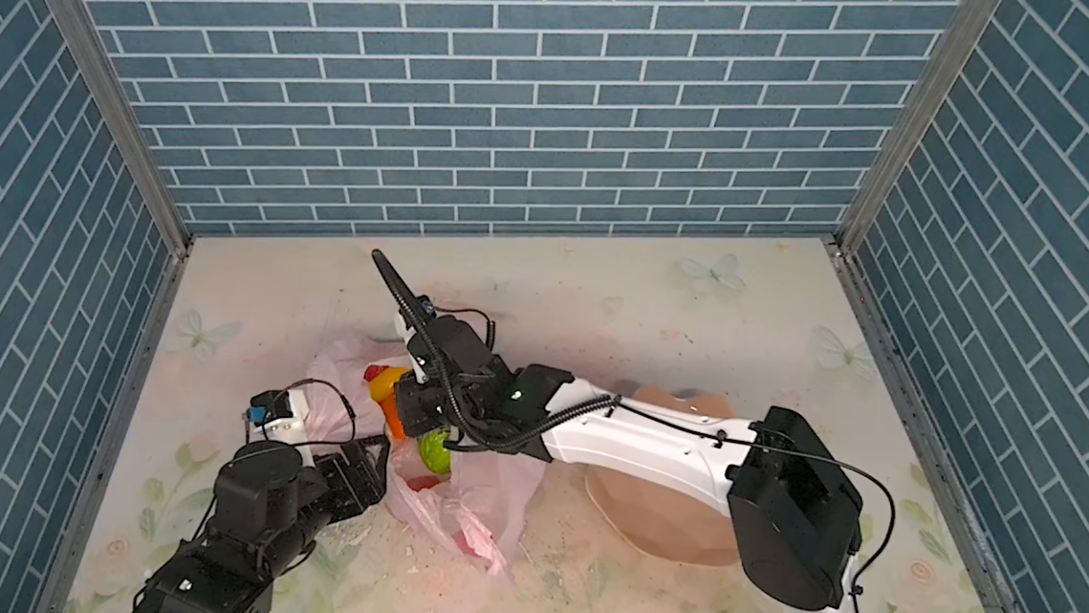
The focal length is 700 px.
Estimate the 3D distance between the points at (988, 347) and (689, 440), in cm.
64.4
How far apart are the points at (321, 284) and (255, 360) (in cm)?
17.3
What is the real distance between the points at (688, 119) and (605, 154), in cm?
13.7
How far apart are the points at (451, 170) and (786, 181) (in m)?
0.562
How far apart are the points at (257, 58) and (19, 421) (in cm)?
56.6
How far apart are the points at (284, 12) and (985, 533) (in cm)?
117.9
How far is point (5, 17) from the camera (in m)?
0.826
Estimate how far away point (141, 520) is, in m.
0.912
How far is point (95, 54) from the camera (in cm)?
97.4
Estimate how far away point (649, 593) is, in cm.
85.6
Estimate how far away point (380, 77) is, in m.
1.031
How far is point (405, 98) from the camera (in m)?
1.057
